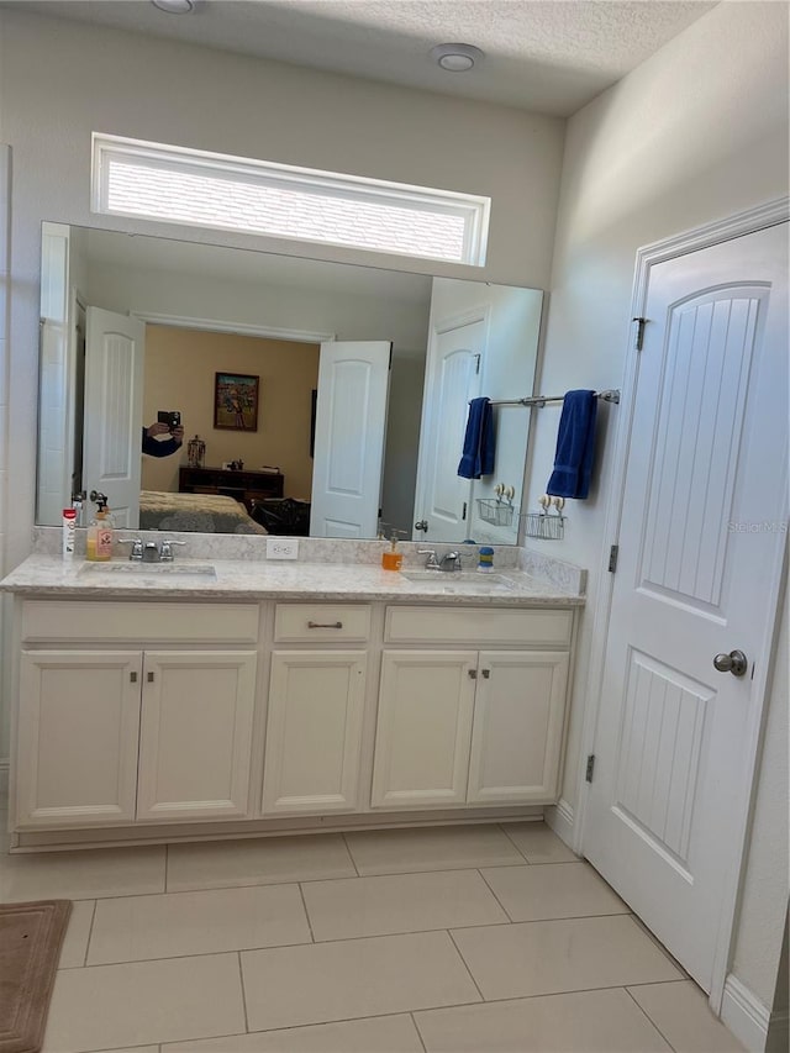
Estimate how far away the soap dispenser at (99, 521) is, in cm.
276.4
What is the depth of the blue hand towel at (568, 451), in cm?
272.7
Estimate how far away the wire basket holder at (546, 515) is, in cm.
306.2
